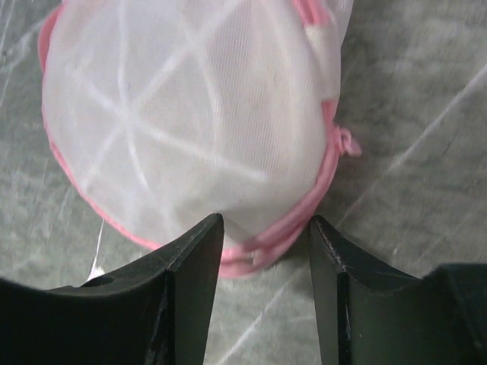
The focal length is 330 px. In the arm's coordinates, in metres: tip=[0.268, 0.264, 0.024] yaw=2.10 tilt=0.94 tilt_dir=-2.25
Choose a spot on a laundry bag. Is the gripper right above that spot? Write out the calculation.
Laundry bag: pixel (190, 84)
Spot straight below the gripper: (265, 222)
Offset right in the picture ≈ -0.010 m
Offset up in the picture ≈ 0.054 m
Picture right, in the arm's axes = (cos(yaw), sin(yaw)) = (cos(2.10), sin(2.10)) = (-0.505, 0.863)
Picture up, in the arm's axes = (-sin(yaw), cos(yaw)) = (-0.863, -0.505)
Move = offset right · picture right + offset up · picture up = -0.010 · (-0.505, 0.863) + 0.054 · (-0.863, -0.505) = (-0.042, -0.036) m
Goal = tip + move = (0.268, 0.264) + (-0.042, -0.036) = (0.226, 0.228) m
Distance to move = √((-0.042)² + (-0.036)²) = 0.055 m
Lined up (within 0.02 m)? 0.055 ≥ 0.02, so no
